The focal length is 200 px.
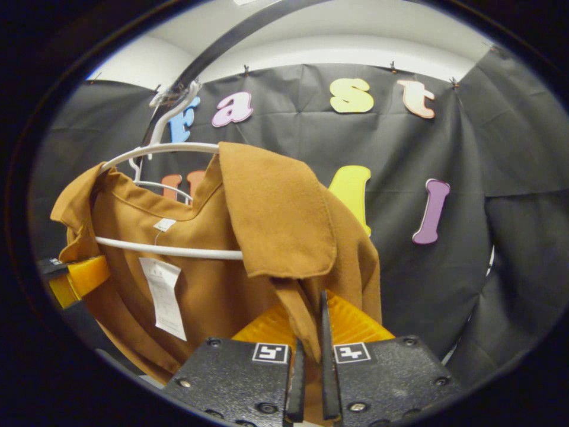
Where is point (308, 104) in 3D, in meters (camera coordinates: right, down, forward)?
(0.084, -0.540, 0.696)

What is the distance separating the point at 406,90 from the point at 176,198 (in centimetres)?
125.8

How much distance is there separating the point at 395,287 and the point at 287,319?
2.357 ft

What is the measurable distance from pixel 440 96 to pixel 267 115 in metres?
0.926

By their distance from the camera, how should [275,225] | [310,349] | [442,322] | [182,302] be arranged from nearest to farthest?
[310,349] → [275,225] → [182,302] → [442,322]

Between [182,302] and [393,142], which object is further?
[393,142]

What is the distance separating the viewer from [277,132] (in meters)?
0.707

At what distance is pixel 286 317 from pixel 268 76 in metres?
1.073

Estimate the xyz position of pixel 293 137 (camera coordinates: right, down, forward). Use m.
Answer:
(0.025, -0.337, 0.695)

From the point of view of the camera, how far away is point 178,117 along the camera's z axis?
2.630ft

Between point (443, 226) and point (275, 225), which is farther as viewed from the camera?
point (443, 226)

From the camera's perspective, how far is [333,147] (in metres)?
0.661

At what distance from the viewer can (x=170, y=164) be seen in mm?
814

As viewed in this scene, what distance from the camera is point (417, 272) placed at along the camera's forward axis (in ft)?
1.902

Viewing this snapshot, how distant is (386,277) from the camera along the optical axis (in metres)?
0.611

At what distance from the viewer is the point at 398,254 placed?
0.593m

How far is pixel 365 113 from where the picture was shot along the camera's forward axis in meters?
0.646

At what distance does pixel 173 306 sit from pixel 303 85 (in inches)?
38.23

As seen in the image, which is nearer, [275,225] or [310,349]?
[310,349]

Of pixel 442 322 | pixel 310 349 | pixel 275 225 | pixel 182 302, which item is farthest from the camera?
pixel 442 322

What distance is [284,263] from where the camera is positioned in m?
0.100

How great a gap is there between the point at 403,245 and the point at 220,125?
3.147 feet

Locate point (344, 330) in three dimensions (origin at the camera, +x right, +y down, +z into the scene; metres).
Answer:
(0.029, 0.070, 0.079)
